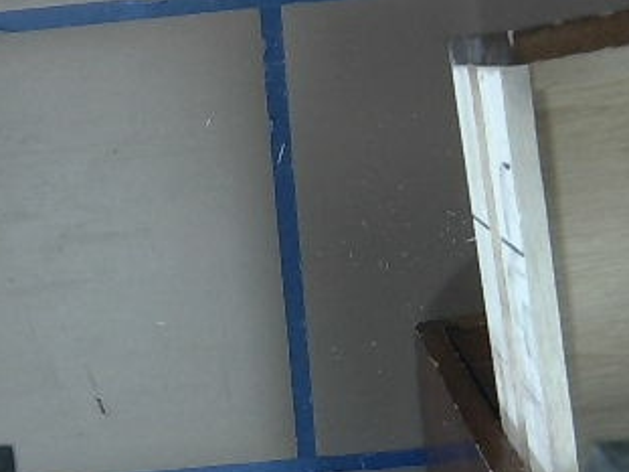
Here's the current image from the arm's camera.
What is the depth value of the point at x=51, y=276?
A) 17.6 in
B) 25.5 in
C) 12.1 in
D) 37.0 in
A
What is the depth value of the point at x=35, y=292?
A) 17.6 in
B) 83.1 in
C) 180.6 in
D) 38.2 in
A
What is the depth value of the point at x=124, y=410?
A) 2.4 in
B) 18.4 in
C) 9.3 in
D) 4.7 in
B
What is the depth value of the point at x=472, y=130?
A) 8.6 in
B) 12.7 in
B
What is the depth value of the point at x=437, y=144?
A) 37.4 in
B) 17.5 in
B
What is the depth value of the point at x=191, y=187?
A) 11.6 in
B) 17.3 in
B
